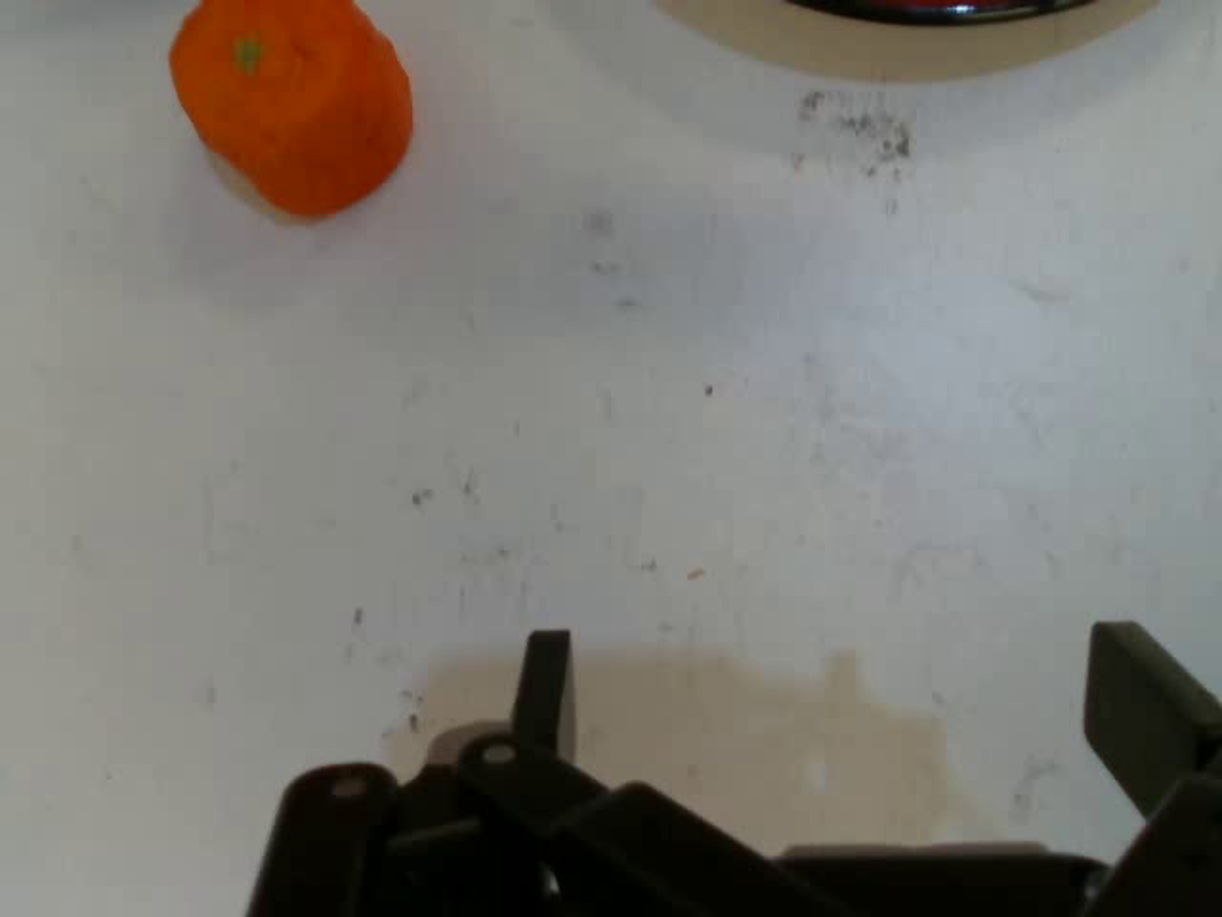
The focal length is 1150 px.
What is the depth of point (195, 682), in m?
0.37
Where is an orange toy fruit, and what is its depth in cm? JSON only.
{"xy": [291, 100], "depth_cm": 31.1}
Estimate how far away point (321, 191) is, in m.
0.34
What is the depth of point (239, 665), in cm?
36.4
